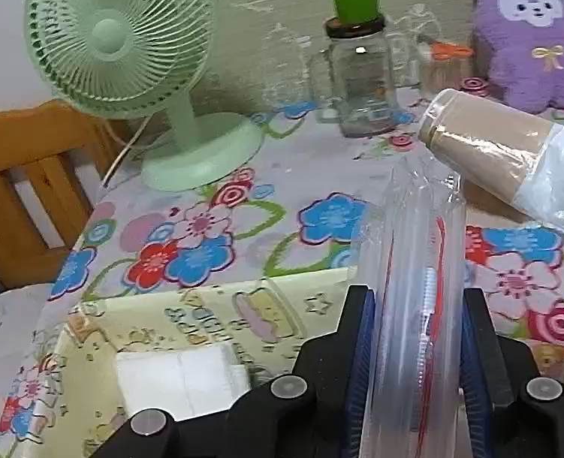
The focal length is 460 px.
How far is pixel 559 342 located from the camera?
0.268 meters

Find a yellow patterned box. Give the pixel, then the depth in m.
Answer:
(120,332), 0.283 m

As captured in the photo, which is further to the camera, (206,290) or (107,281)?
(107,281)

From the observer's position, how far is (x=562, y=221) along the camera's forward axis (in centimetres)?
10.6

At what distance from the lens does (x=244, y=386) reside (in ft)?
0.861

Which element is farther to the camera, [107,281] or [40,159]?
[40,159]

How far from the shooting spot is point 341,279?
24.7cm

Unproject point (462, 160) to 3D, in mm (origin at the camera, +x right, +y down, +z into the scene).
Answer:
(51, -19, 122)

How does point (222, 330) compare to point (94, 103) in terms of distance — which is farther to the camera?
point (94, 103)

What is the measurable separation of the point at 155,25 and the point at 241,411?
410 mm

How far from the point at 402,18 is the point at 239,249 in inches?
15.73

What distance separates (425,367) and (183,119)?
0.528 metres

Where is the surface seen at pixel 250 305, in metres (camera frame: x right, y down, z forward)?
(-0.019, 0.043, 0.260)

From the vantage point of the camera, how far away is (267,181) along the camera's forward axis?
0.523 metres

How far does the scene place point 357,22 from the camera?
472 millimetres

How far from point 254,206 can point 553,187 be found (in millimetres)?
399

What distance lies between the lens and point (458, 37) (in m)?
0.593

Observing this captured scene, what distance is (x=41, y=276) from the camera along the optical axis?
87.5 cm
